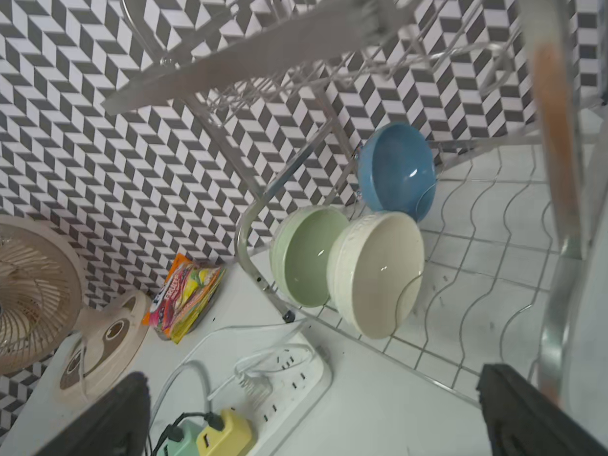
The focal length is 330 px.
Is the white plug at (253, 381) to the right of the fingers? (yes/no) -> no
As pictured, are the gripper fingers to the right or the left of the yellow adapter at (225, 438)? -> right
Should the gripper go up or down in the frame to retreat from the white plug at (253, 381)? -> up
